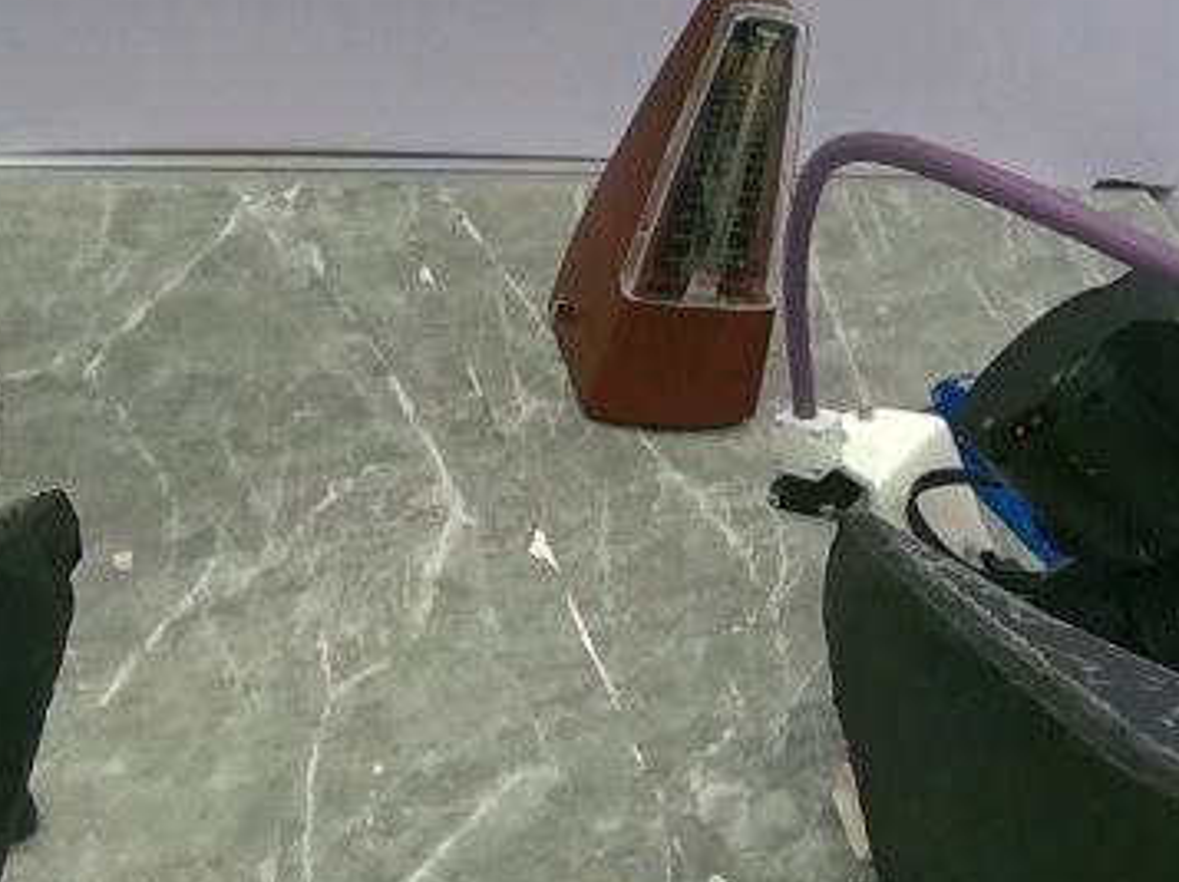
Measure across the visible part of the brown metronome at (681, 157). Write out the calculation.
Real span: about 20.1 cm
Edges: (649, 424), (700, 1)
Span in the image = sqrt((700 - 649)^2 + (424 - 1)^2) = 426 px
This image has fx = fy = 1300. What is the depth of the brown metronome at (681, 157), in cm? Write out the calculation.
Depth = focal length * real span / span in the image = 1300 * 20.1 / 426 = 61.3 cm
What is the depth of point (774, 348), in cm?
71.6
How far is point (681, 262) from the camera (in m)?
0.607
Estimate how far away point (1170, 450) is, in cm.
30.5
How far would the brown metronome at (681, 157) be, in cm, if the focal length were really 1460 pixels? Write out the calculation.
Depth = focal length * real span / span in the image = 1460 * 20.1 / 426 = 68.9 cm
